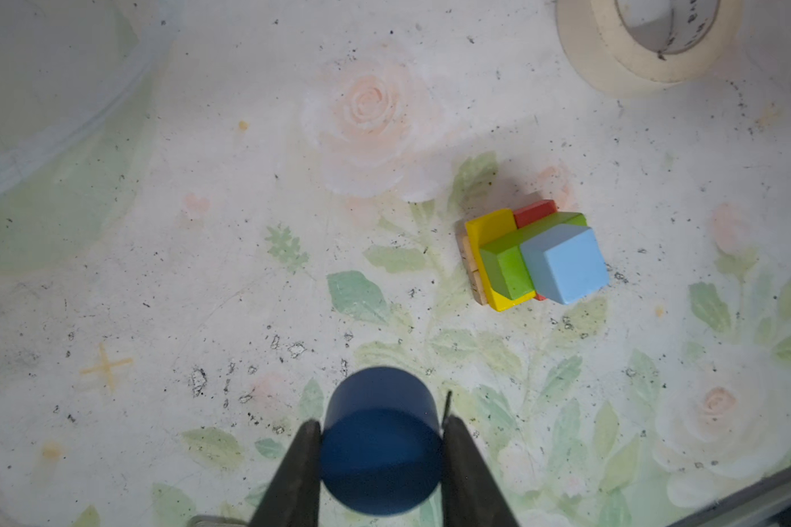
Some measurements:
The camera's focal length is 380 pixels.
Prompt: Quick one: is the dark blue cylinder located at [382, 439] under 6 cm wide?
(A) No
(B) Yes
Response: (B)

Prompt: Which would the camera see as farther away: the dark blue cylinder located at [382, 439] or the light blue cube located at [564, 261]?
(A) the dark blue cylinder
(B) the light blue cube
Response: (B)

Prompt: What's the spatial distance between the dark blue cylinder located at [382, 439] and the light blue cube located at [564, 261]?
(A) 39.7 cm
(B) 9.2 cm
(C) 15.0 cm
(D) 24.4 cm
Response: (C)

